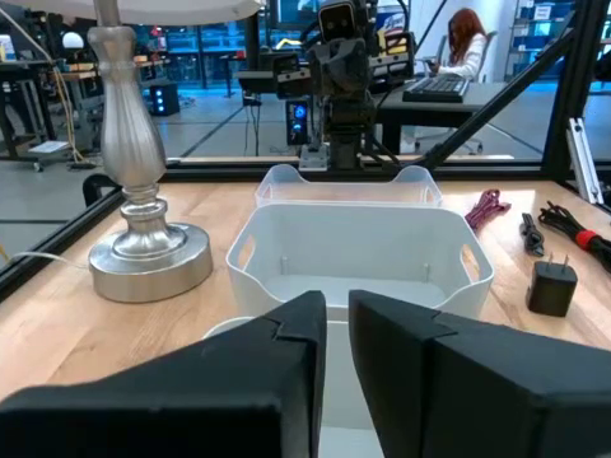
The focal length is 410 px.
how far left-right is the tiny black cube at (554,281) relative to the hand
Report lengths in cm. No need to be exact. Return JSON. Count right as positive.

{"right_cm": 22}

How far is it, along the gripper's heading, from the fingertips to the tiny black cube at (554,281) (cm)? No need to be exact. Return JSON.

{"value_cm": 23}

